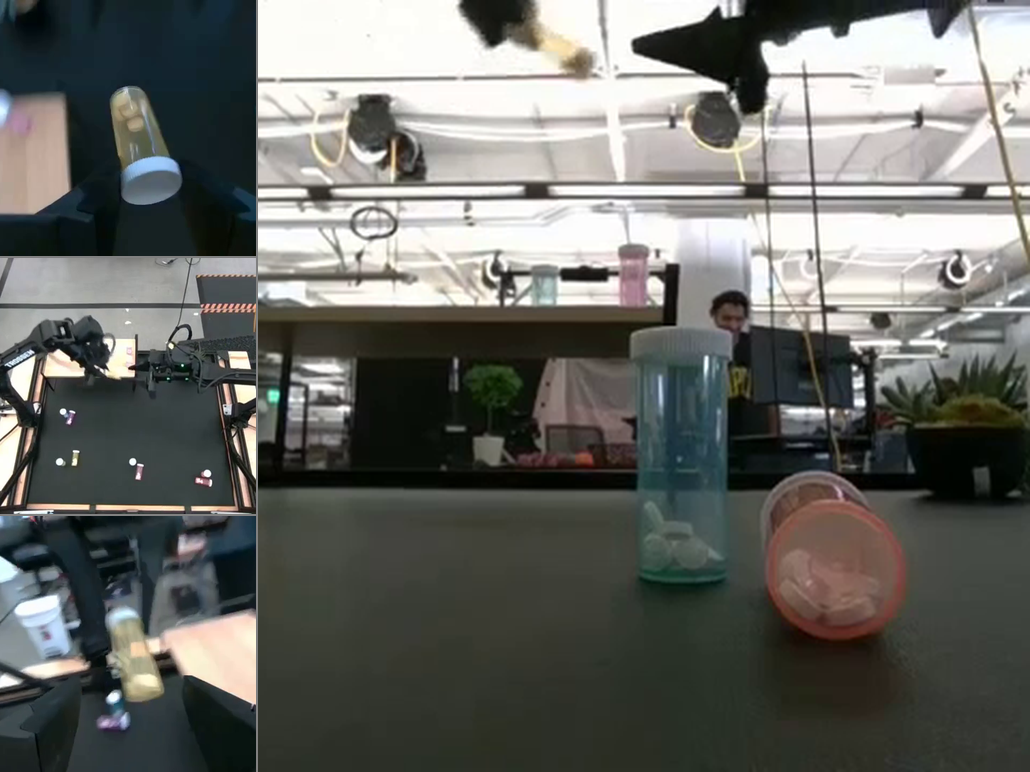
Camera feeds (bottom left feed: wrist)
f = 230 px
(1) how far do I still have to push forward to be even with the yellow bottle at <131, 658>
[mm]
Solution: 60 mm
